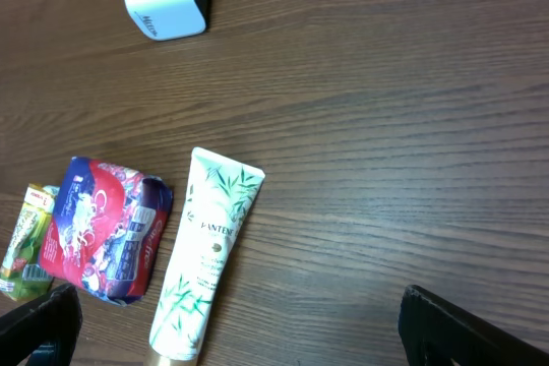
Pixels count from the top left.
Query: Which direction, as seen by the camera, would carry the packet at (x=22, y=280) toward the tube rather than away from it: right or left?
Result: right
Query: From this camera angle, which side of the packet at (x=22, y=280) should you search to find the tube: left or right?
Result: right
